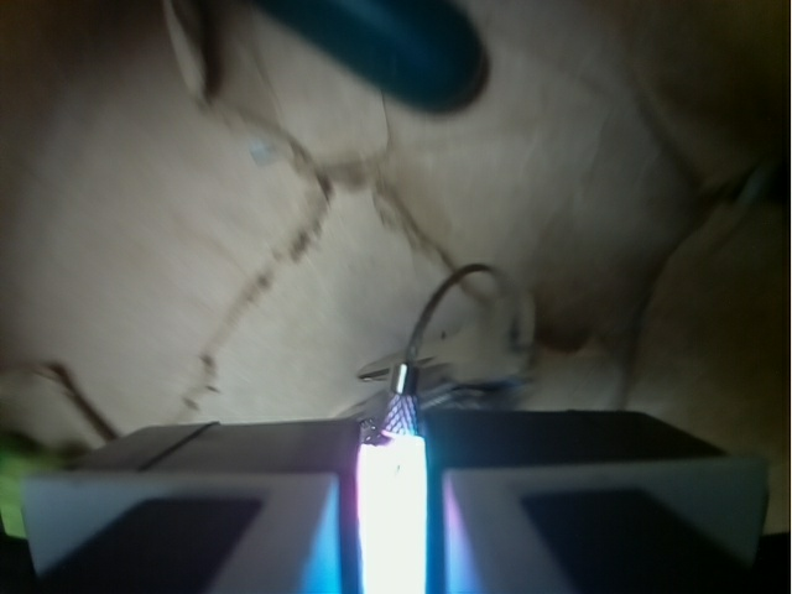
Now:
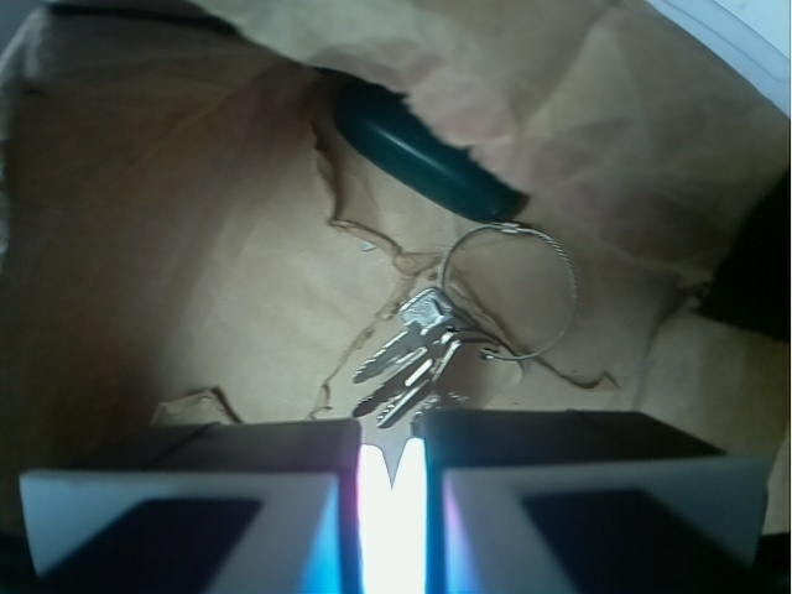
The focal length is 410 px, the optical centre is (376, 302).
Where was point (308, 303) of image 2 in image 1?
[177, 236]
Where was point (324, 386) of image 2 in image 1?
[205, 358]
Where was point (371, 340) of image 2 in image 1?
[270, 291]
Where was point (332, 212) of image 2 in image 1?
[198, 87]
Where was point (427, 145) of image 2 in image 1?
out of view
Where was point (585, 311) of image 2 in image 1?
[565, 242]
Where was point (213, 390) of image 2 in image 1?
[52, 366]
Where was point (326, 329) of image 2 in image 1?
[203, 274]
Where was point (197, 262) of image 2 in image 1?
[23, 181]
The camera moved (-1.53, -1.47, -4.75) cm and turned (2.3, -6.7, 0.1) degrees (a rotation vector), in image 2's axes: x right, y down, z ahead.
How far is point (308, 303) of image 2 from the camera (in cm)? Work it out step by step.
Same point in image 1: (177, 236)
Lens distortion: small
With the camera's turn undone = (177, 236) rotated by (-2.3, 6.7, -0.1) degrees = (234, 256)
Disparity in x = 234 − 308 = -74 px
Pixels from centre = 234 − 376 = -142 px
Depth = (focal length × move right − pixels from centre × move ahead) ÷ disparity = (410 × (-1.53) − (-142) × (-4.75)) ÷ (-74) = (-627.3 − 674.5) ÷ (-74) = -1301.8 ÷ (-74) = 17.6 cm
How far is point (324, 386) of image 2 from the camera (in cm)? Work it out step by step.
Same point in image 1: (205, 358)
Lens distortion: small
With the camera's turn undone = (205, 358) rotated by (-2.3, 6.7, -0.1) degrees = (258, 373)
Disparity in x = 258 − 324 = -66 px
Pixels from centre = 258 − 376 = -118 px
Depth = (focal length × move right − pixels from centre × move ahead) ÷ disparity = (410 × (-1.53) − (-118) × (-4.75)) ÷ (-66) = (-627.3 − 560.5) ÷ (-66) = -1187.8 ÷ (-66) = 18.0 cm
